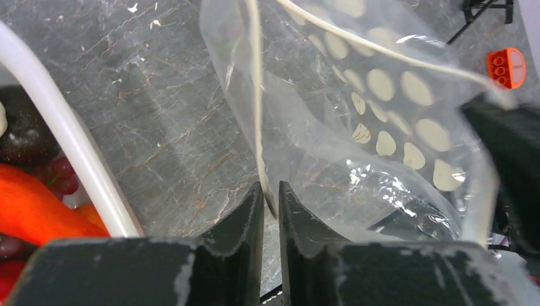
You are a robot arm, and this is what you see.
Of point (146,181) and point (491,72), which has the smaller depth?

point (146,181)

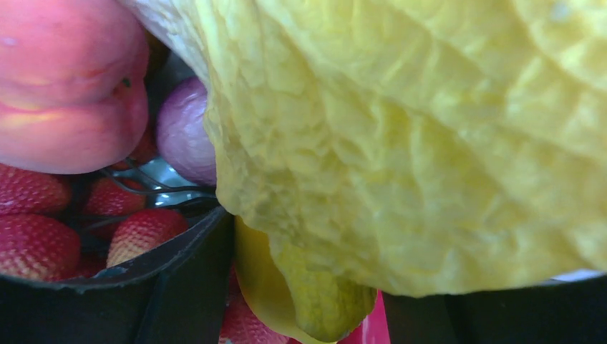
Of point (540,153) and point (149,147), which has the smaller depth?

point (540,153)

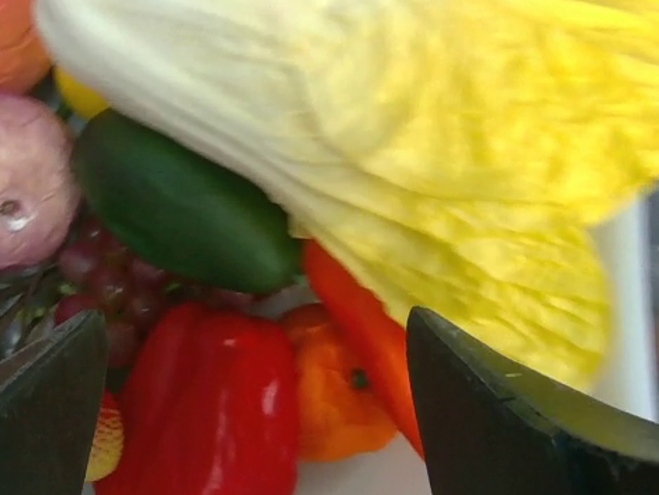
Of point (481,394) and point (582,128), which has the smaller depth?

point (481,394)

